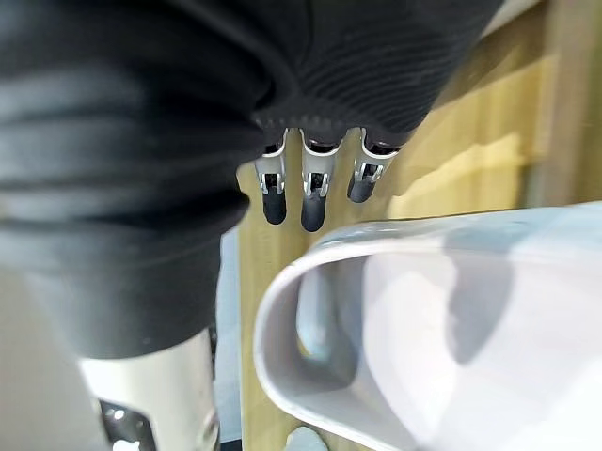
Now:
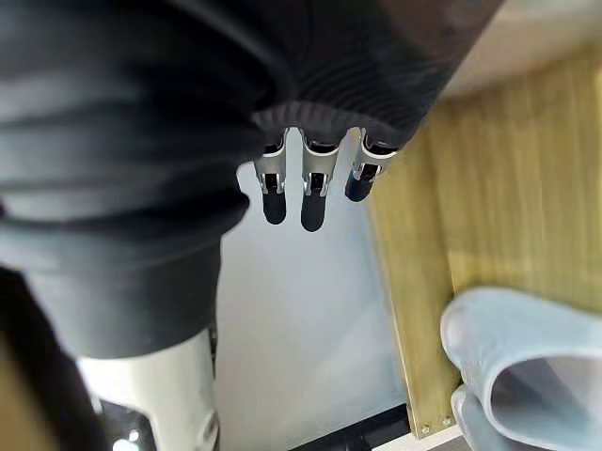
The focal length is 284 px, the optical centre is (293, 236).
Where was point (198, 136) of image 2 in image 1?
on the gripper
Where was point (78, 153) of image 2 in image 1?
on the gripper
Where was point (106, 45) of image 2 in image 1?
on the gripper
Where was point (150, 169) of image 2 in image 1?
on the gripper
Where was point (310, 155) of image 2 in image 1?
on the gripper
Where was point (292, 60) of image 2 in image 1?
on the gripper
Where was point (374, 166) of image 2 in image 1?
on the gripper
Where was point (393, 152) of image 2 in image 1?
on the gripper
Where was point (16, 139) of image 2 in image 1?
on the gripper
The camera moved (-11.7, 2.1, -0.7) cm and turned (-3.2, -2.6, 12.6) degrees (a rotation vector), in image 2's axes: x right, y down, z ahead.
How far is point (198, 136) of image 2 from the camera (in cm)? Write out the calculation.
In image 1: it moves with the camera, so can't triangulate
Estimated depth ≈ 4.6 cm
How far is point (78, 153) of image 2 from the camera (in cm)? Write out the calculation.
In image 1: it moves with the camera, so can't triangulate
Estimated depth ≈ 4.0 cm
